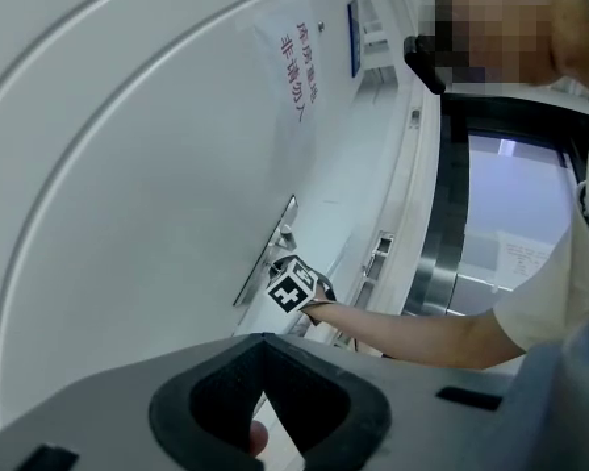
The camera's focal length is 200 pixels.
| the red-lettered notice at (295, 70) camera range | 337 mm |
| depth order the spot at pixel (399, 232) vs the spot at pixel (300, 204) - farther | The spot at pixel (300, 204) |
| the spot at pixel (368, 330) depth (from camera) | 319 mm |
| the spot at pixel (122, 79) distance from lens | 107 mm |
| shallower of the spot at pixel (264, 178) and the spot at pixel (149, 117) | The spot at pixel (149, 117) |
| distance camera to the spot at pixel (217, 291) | 381 mm |
